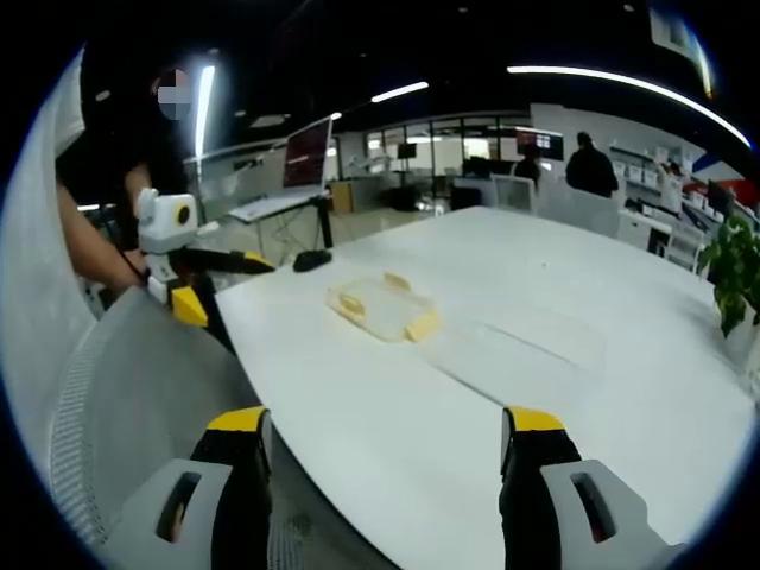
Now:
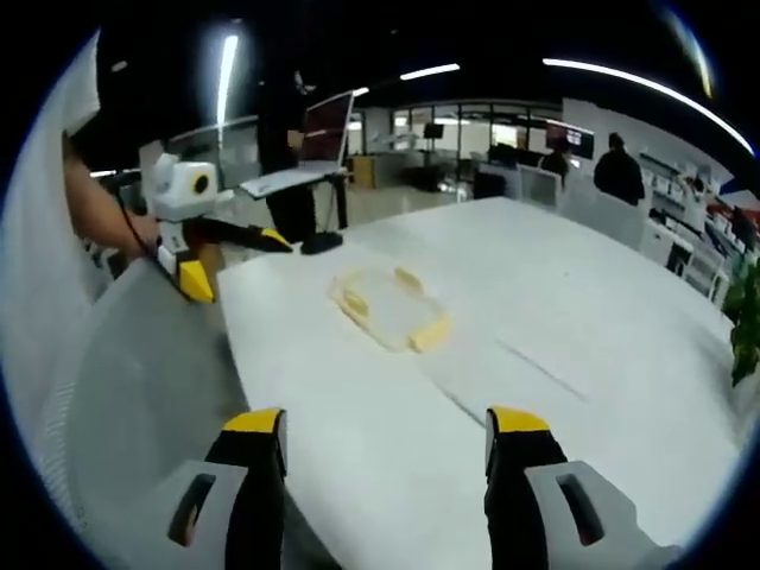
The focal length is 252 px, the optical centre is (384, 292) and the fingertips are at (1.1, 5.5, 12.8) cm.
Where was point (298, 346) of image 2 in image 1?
[302, 348]
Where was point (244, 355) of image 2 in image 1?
[251, 363]
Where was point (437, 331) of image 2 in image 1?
[429, 322]
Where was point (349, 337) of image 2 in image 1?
[347, 337]
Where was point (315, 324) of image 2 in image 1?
[316, 328]
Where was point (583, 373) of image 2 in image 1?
[573, 347]
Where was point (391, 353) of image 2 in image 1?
[388, 344]
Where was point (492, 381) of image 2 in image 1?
[488, 360]
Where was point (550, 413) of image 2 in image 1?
[547, 386]
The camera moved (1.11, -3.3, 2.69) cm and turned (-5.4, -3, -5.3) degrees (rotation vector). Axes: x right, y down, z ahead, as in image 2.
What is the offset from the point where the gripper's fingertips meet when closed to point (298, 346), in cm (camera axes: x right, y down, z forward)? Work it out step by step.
Same point in image 1: (302, 348)
Lens distortion: small
Corrected for the turn = (302, 348) rotated by (5.4, 3, 5.3) degrees = (314, 316)
Parallax in y = 316 - 346 = -30 px
Pixels from centre = 316 - 292 = 24 px
Depth = (focal length × move down - pixels from centre × move ahead) / parallax = (252 × (-3.3) - 24 × 2.69) / (-30) = (-831.6 - 64.56) / (-30) = -896.16 / (-30) = 29.9 cm
Right of the camera ≈ -10.8 cm
Down from the camera ≈ 6.7 cm
From the fingertips = (right, down, depth) - fingertips = (-10.8, 6.7, 29.9) - (1.1, 5.5, 12.8) = (-11.9, 1.2, 17.1) cm
If I closed now, would that point be between the fingertips? no
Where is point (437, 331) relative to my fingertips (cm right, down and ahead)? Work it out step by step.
Same point in image 1: (429, 322)
Lens distortion: small
Corrected for the turn = (429, 322) rotated by (5.4, 3, 5.3) degrees = (440, 303)
Parallax in y = 303 - 331 = -28 px
Pixels from centre = 303 - 292 = 11 px
Depth = (focal length × move down - pixels from centre × move ahead) / parallax = (252 × (-3.3) - 11 × 2.69) / (-28) = (-831.6 - 29.59) / (-28) = -861.19 / (-28) = 30.8 cm
Right of the camera ≈ 6.6 cm
Down from the camera ≈ 4.9 cm
From the fingertips = (right, down, depth) - fingertips = (6.6, 4.9, 30.8) - (1.1, 5.5, 12.8) = (5.5, -0.6, 18.0) cm
If I closed now, would that point be between the fingertips? no
